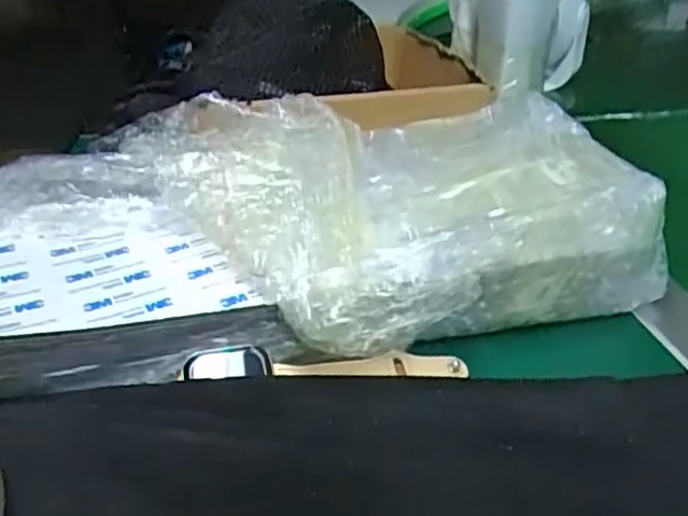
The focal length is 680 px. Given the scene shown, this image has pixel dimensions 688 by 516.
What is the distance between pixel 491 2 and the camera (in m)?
0.512

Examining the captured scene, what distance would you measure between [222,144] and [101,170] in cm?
6.9

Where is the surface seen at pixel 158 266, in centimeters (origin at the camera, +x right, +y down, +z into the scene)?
(-9.3, 0.4, 33.6)

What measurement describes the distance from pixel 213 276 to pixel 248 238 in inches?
1.01

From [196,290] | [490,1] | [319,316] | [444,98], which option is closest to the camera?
[319,316]

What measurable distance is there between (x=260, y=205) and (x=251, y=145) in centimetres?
5.2

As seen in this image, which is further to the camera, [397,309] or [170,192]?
[170,192]

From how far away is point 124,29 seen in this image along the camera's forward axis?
363mm

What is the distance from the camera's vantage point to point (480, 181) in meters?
0.376

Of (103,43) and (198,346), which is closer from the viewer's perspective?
(198,346)

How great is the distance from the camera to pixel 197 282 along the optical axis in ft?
1.054

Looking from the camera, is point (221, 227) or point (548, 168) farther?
point (548, 168)

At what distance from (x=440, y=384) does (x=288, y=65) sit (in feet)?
0.806

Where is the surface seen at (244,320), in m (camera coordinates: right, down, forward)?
(-0.046, 0.029, 0.313)

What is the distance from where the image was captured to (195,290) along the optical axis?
1.040 ft

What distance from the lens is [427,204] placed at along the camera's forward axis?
367 millimetres

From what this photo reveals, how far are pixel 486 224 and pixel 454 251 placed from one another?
19 mm

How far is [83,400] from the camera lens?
0.295 metres

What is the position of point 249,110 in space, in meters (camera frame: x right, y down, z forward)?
(-0.055, -0.085, 0.389)

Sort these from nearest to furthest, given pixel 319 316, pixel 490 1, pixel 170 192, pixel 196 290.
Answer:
pixel 319 316 → pixel 196 290 → pixel 170 192 → pixel 490 1

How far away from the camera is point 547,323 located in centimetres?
35.6

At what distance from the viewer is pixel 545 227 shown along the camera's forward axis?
0.328 meters

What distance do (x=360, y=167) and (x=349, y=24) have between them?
118 mm
